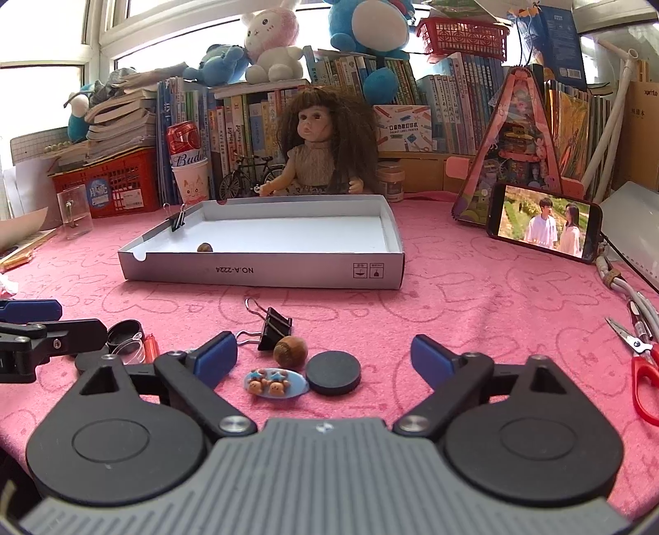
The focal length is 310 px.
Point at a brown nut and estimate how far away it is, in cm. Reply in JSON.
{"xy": [290, 350], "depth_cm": 18.2}
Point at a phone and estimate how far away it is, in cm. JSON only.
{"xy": [543, 226], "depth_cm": 33.4}
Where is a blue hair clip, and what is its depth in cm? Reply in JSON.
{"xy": [276, 382], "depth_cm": 16.0}
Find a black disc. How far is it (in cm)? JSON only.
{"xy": [333, 372], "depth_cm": 17.4}
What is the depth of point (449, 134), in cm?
56.2
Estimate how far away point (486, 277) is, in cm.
28.4
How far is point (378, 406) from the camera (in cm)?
15.6
